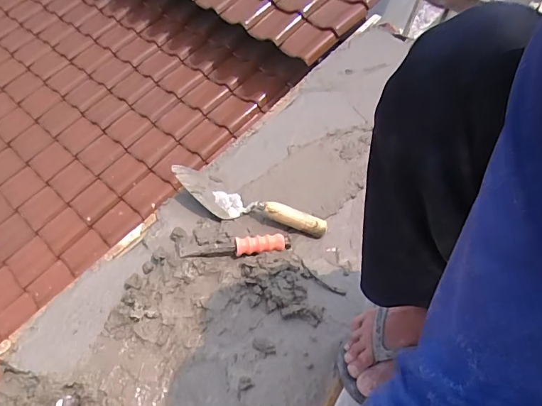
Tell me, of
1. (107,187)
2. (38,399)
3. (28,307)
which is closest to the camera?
(38,399)

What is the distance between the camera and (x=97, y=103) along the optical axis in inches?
103.16

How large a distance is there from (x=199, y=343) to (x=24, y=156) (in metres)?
2.397

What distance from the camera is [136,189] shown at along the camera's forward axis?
2.438 metres

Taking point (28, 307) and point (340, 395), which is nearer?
point (340, 395)

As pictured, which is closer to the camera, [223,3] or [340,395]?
[340,395]

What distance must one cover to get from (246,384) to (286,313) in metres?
0.129

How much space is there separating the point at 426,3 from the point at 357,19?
34.34 inches

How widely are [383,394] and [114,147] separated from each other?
248.4 cm

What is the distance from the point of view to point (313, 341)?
0.653m

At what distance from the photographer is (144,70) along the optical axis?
107.10 inches

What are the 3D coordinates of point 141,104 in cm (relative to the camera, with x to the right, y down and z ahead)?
(-85.4, -64.9, 263.3)

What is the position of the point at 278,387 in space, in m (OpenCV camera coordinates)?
(0.010, 0.274, 0.605)

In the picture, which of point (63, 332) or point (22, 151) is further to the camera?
point (22, 151)

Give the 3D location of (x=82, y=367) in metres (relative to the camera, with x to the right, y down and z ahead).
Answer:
(-0.278, 0.243, 0.583)

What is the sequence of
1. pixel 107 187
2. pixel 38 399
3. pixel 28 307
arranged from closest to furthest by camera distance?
pixel 38 399 → pixel 28 307 → pixel 107 187

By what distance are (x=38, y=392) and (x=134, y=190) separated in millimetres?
1974

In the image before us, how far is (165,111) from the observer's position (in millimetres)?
2618

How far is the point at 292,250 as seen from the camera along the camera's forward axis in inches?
29.42

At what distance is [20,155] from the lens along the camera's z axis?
2.470 m

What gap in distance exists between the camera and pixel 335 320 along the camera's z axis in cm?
66.9

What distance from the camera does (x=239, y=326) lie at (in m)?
0.658

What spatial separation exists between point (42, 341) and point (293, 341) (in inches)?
15.16
